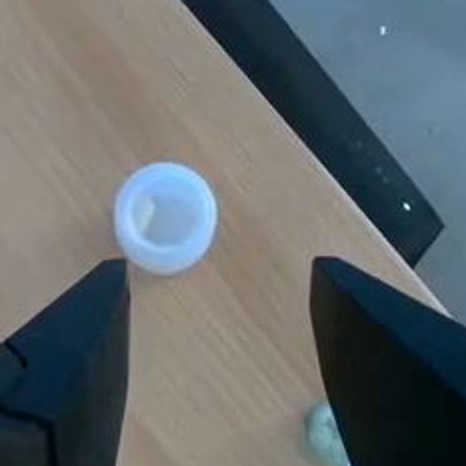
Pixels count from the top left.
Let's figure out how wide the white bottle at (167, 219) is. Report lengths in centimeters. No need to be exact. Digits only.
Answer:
3
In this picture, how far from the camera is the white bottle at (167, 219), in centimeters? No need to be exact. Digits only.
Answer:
20
